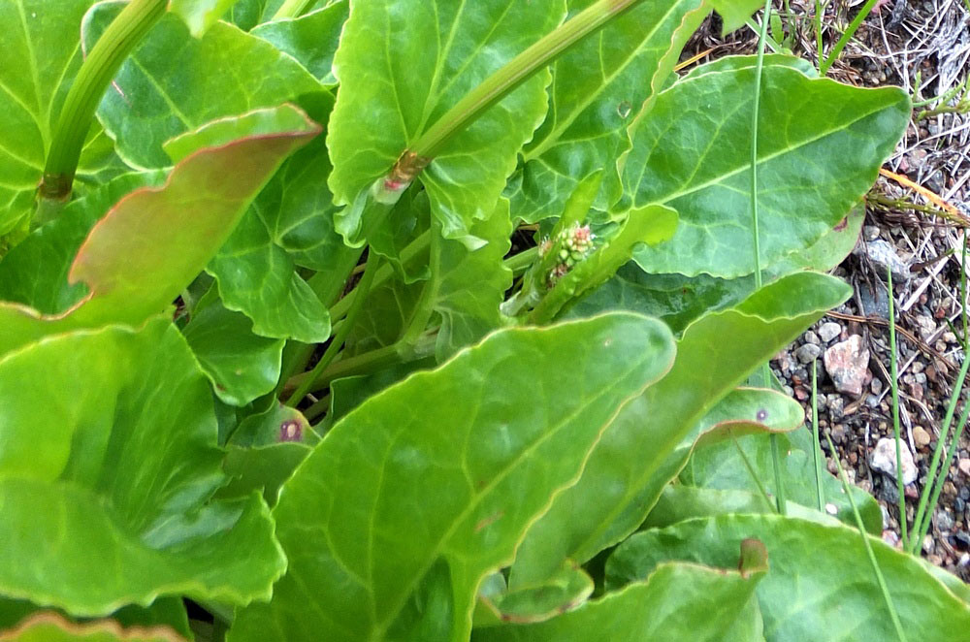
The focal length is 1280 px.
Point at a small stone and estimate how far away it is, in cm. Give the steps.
Pixel: (848, 365)
Opposite edges: (848, 394), (850, 337)
Size in pixels = √((850 - 848)² + (394 - 337)²) = 57 px
Actual size ≈ 2.4 cm
Depth = focal length · actual size / size in pixels = 1280 · 2.4 / 57 = 53.9 cm
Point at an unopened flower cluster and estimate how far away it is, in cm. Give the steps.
Pixel: (566, 250)
Opposite edges: (546, 283), (589, 226)
Size in pixels = √((589 - 546)² + (283 - 226)²) = 71 px
Actual size ≈ 2.1 cm
Depth = focal length · actual size / size in pixels = 1280 · 2.1 / 71 = 37.9 cm
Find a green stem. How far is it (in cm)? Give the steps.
Pixel: (896, 413)
Opposite edges: (890, 270), (904, 549)
Size in pixels = √((904 - 890)² + (549 - 270)²) = 279 px
Actual size ≈ 8.9 cm
Depth = focal length · actual size / size in pixels = 1280 · 8.9 / 279 = 40.8 cm
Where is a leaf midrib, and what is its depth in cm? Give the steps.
Pixel: (761, 159)
Opposite edges: (637, 206), (897, 101)
Size in pixels = √((897 - 637)² + (206 - 101)²) = 280 px
Actual size ≈ 9.5 cm
Depth = focal length · actual size / size in pixels = 1280 · 9.5 / 280 = 43.4 cm
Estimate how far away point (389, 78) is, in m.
0.359
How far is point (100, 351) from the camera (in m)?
0.292
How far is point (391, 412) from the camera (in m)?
0.308
